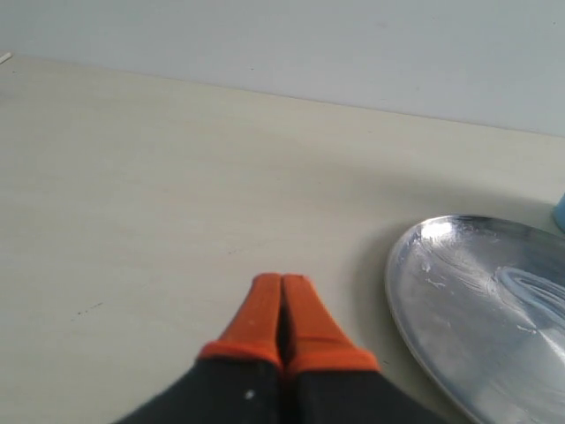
> Say how far pixel 217,70 is from pixel 69,264.
Options: 24.7cm | 39.1cm
39.1cm
> Let me know the depth of pixel 69,264.
Options: 60.9cm | 199.7cm | 33.7cm | 110.3cm
33.7cm
> Please verify whether the lens is less than 7.2cm from pixel 266,305.
Options: No | Yes
No
> Give the depth of pixel 314,284 relative to the camera.
Options: 18.4cm | 35.7cm | 9.4cm
35.7cm
> Is it pixel 308,169 or pixel 217,70 that's farther from the camera?
Options: pixel 308,169 | pixel 217,70
pixel 217,70
> I'm trying to figure out how much farther back pixel 557,39 is than pixel 102,234. Any idea?
Options: 61.4cm | 39.1cm | 15.8cm | 24.8cm
24.8cm
